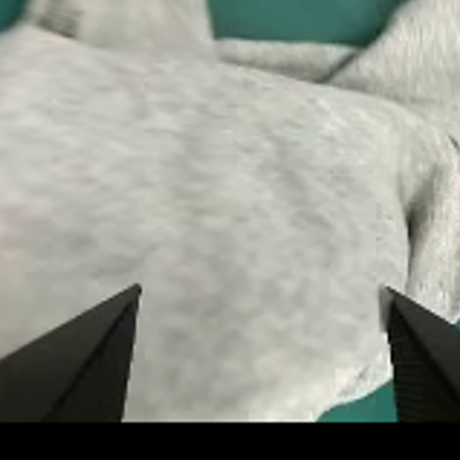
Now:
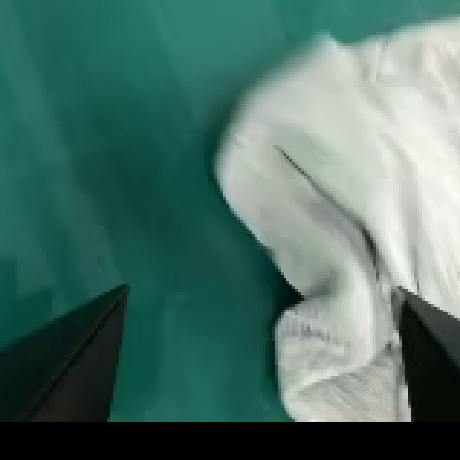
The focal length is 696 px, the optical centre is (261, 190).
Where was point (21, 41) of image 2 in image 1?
out of view
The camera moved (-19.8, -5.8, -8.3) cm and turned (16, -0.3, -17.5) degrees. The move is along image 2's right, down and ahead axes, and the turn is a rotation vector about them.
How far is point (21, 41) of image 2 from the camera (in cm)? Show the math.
In image 1: out of view, so can't triangulate
Estimated depth ≈ 27.5 cm
